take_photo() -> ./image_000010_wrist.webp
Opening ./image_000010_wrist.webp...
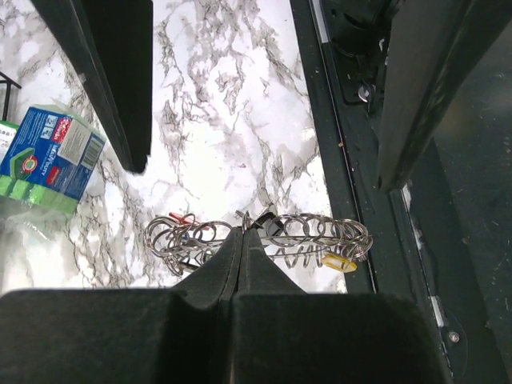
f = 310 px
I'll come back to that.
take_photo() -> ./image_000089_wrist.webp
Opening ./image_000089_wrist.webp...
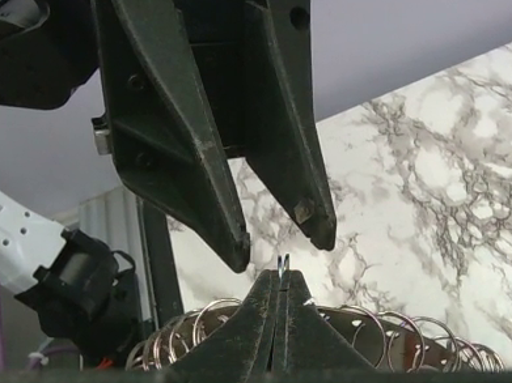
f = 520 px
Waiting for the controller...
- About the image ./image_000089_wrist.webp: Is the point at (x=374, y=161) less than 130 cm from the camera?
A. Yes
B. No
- A
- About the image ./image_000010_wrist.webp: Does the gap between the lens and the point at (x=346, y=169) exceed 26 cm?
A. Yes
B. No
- A
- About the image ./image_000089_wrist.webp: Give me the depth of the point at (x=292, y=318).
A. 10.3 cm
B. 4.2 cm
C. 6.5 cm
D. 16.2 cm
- A
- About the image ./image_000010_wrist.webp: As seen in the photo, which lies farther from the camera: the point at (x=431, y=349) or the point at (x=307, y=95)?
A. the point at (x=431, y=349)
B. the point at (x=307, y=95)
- B
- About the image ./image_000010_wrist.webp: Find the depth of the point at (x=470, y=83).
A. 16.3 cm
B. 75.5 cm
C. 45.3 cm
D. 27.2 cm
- C
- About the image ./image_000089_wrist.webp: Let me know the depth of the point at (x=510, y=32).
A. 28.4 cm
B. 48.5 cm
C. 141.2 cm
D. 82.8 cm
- D
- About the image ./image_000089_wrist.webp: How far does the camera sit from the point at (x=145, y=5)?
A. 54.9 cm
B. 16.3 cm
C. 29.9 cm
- B
